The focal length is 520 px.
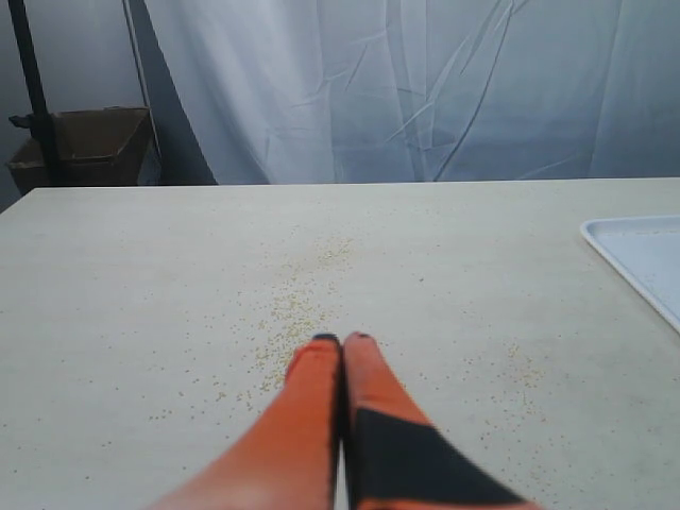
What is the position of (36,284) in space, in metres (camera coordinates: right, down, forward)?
(-0.297, 0.052, 0.521)

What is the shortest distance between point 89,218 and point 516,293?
1.661 feet

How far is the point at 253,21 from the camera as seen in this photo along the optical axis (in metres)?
0.770

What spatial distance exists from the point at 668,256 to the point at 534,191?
18.3 cm

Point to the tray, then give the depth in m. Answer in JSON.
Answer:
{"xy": [638, 250], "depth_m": 0.532}

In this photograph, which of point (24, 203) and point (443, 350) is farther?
point (24, 203)

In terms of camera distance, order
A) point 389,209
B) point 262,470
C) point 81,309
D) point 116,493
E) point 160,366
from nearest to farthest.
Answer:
point 262,470, point 116,493, point 160,366, point 81,309, point 389,209

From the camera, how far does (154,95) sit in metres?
0.948

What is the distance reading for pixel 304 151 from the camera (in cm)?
85.9

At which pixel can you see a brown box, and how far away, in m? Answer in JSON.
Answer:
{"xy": [90, 143], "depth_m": 0.972}

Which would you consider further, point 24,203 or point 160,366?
point 24,203

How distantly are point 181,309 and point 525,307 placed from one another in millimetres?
306

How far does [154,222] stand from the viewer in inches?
25.04

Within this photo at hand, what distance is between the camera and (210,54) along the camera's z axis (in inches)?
31.66

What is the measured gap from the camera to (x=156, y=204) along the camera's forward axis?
2.239 ft

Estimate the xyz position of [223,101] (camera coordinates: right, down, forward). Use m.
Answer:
(-0.183, -0.208, 0.839)

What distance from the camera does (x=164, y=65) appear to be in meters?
0.897

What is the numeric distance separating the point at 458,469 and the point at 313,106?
2.584 ft

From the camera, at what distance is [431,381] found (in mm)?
385
